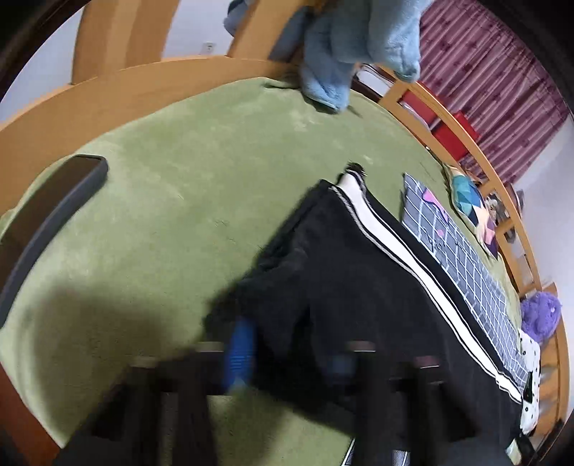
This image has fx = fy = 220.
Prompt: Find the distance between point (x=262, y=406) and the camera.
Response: 10.5 cm

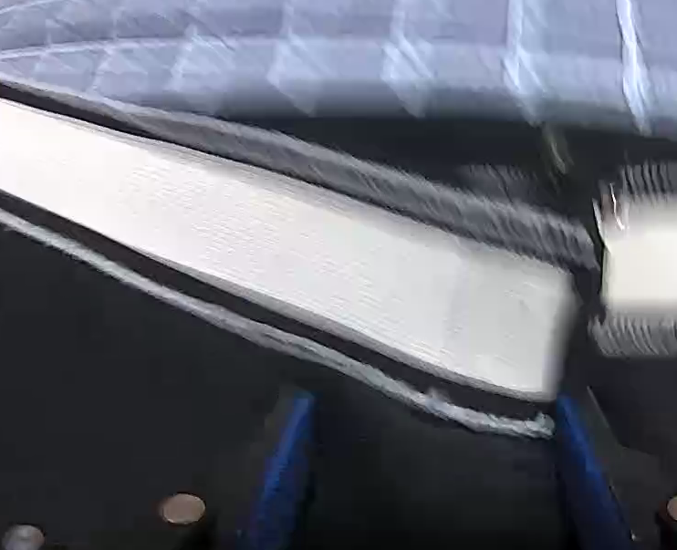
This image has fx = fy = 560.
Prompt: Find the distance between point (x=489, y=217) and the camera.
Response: 12.3 cm

